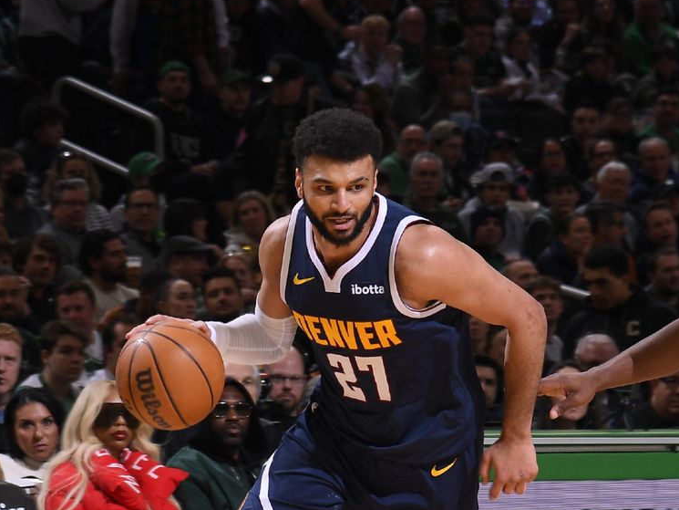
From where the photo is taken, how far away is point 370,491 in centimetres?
774

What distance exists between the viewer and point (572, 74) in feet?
86.0

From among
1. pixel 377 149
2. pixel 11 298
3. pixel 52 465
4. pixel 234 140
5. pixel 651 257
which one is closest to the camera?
pixel 377 149

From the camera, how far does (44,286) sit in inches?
590

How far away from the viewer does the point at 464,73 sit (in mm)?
22734

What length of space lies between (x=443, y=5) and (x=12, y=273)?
42.2ft

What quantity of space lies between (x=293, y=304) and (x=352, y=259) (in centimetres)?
41

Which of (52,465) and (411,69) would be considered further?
(411,69)

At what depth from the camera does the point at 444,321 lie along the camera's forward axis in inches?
295

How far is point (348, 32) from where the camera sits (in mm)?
23598

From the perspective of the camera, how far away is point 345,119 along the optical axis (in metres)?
7.24

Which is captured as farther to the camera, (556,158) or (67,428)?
(556,158)

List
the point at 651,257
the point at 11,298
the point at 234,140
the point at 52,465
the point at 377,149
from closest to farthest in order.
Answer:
the point at 377,149, the point at 52,465, the point at 11,298, the point at 651,257, the point at 234,140

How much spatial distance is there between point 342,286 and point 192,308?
6916 mm

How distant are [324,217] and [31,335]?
20.8ft

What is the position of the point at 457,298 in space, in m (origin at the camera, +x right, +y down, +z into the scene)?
(0.34, 0.13, 7.15)

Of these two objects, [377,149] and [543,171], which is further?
[543,171]

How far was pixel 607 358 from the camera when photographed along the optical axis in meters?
13.3

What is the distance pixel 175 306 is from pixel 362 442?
21.1ft

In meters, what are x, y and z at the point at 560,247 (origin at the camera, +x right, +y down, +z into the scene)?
(1.62, -0.05, 18.39)

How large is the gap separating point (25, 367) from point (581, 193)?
28.1 feet

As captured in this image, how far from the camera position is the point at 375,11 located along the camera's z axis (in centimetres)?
2485

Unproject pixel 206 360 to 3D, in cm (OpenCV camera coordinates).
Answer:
(-42, 33, 790)
